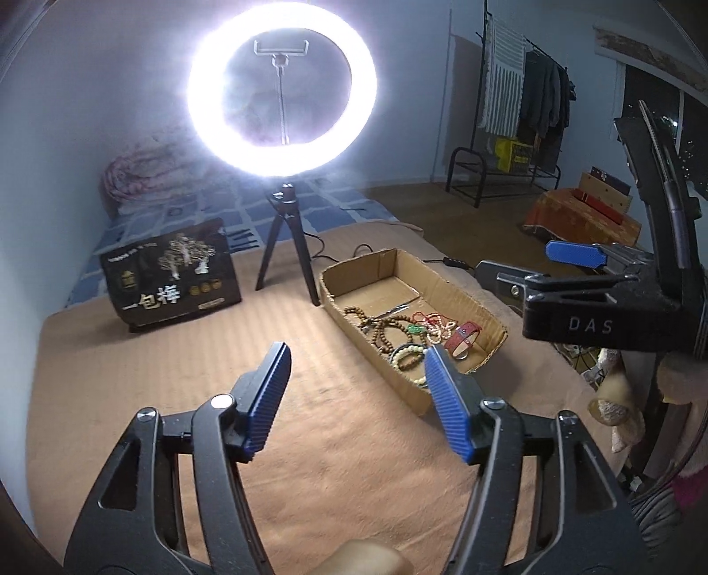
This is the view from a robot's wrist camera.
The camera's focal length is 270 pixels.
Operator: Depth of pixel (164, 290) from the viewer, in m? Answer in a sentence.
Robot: From the viewpoint of this photo, pixel (164, 290) is 0.36 metres away.
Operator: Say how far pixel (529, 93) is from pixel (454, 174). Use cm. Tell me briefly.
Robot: Straight-line distance, pixel (529, 93) to pixel (454, 174): 103 centimetres.
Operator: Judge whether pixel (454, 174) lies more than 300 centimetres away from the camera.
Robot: nope
